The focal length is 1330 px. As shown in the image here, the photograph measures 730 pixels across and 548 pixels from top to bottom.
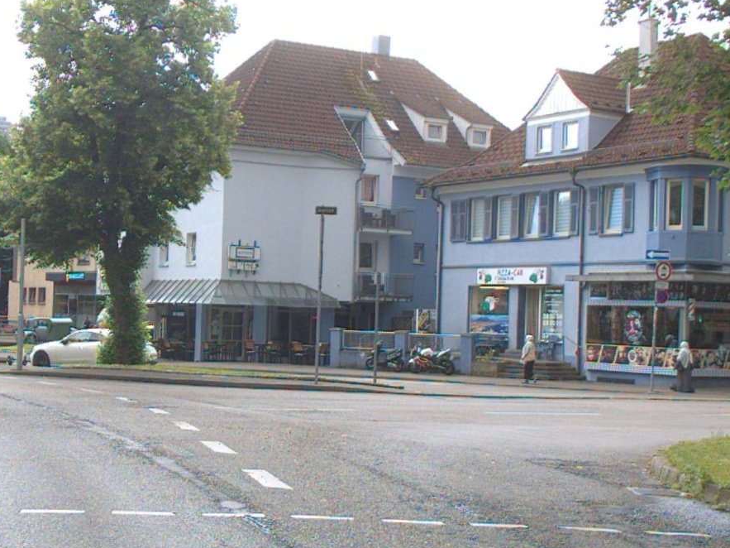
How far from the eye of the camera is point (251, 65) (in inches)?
2504

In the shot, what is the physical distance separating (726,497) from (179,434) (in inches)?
287

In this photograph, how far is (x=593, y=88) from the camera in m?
51.0

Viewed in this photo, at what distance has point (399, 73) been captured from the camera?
220 ft

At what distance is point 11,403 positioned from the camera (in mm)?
21959

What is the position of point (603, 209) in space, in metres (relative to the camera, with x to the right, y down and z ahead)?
(8.36, -2.16, 48.32)

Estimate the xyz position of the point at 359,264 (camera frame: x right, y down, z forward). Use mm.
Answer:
(-270, -380, 59067)

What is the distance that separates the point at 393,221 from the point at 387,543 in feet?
166

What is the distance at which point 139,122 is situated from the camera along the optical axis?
117 feet

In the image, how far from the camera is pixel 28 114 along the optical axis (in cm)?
3880

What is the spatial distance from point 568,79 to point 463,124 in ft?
48.5

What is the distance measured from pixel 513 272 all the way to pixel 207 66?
797 inches

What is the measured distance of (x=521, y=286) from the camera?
170ft

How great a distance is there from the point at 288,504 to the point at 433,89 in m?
57.5

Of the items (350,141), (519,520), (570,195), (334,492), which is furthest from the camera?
(350,141)

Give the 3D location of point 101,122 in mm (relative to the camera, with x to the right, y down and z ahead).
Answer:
(-6518, -3597, 32685)

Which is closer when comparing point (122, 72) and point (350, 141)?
point (122, 72)

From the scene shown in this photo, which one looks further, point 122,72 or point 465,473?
point 122,72

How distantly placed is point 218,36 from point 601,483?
76.8ft

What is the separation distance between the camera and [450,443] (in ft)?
59.6

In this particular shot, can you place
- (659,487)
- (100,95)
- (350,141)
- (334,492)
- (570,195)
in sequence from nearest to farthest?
(334,492) < (659,487) < (100,95) < (570,195) < (350,141)

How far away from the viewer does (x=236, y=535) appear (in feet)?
30.2

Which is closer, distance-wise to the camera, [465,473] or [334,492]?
[334,492]
